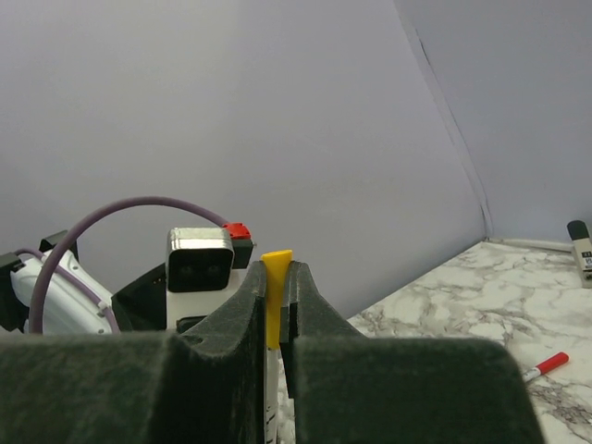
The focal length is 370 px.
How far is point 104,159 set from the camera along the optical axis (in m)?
0.666

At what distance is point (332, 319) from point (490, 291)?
691 millimetres

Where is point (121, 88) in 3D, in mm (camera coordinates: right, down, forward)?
(-324, -249, 664)

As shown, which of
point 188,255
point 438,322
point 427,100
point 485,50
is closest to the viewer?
point 188,255

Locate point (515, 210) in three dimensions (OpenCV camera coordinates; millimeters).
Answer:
(485, -30, 804)

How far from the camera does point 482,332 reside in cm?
57.7

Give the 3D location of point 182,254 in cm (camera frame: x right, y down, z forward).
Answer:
(-7.2, 1.9, 22.8)

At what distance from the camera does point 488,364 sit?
0.033 m

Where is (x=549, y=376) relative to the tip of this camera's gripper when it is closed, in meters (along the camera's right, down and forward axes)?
(0.322, 0.172, 0.300)

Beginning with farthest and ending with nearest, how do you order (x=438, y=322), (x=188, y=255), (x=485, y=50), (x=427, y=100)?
(x=427, y=100) > (x=485, y=50) > (x=438, y=322) > (x=188, y=255)

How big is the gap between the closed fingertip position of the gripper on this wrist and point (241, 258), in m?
0.114

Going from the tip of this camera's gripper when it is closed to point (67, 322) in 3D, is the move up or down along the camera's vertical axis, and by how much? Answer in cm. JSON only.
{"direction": "down", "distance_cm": 8.7}

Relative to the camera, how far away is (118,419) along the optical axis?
30mm

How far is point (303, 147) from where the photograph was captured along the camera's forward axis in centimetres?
76.8

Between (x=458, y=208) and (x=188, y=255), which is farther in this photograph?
(x=458, y=208)

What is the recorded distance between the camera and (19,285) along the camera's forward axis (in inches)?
15.84

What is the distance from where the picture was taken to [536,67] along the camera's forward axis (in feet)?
2.023

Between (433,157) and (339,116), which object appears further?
(433,157)

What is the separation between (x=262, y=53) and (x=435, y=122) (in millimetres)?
425

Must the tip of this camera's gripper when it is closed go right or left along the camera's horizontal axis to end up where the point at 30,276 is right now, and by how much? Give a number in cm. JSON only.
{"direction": "left", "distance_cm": 28.9}

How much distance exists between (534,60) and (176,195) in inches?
26.91

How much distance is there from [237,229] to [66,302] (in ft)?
0.792

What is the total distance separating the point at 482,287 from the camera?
0.696m

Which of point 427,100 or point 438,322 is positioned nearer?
point 438,322

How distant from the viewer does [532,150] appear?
0.698 metres

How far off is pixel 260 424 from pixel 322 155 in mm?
736

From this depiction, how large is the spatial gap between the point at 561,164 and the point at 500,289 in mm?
252
